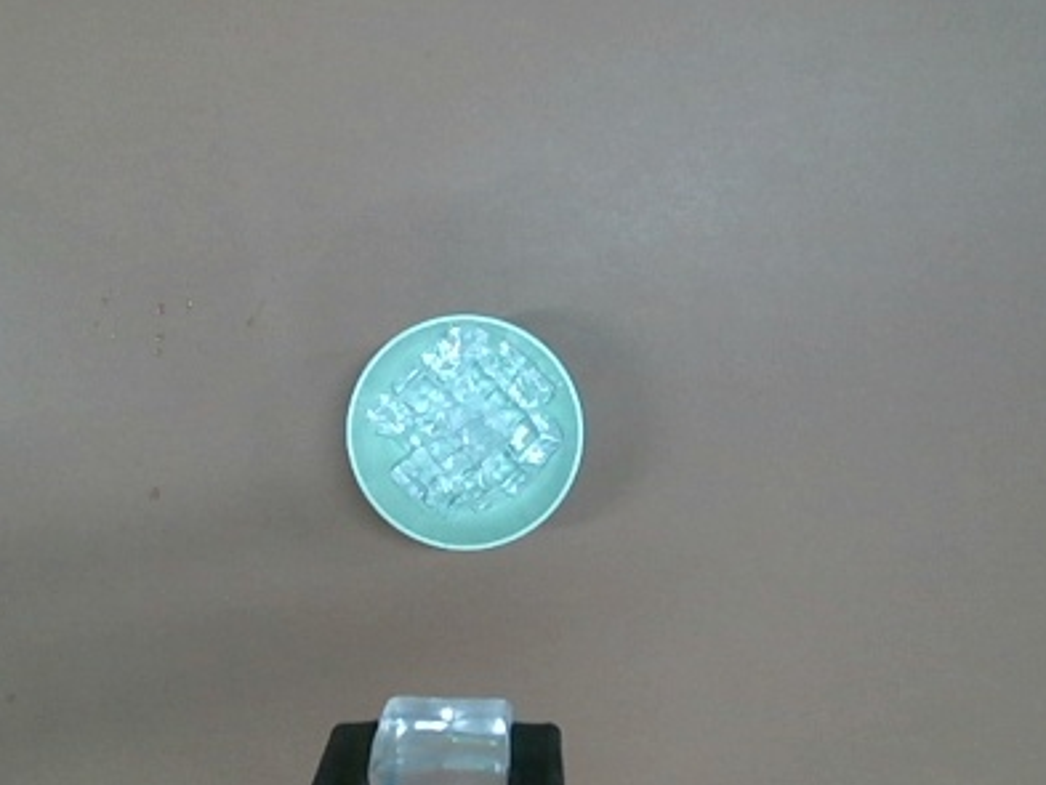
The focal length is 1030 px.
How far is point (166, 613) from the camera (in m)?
0.649
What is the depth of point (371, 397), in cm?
59.6
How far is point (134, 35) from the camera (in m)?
0.616
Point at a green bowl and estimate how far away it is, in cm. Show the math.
Location: (509, 520)
Endpoints: (347, 432), (581, 432)
Size in the image = 581 − 347 = 234 px
True size ≈ 13.5 cm
Distance = focal length × true size / size in the image = 1030 × 13.5 / 234 = 59.4 cm
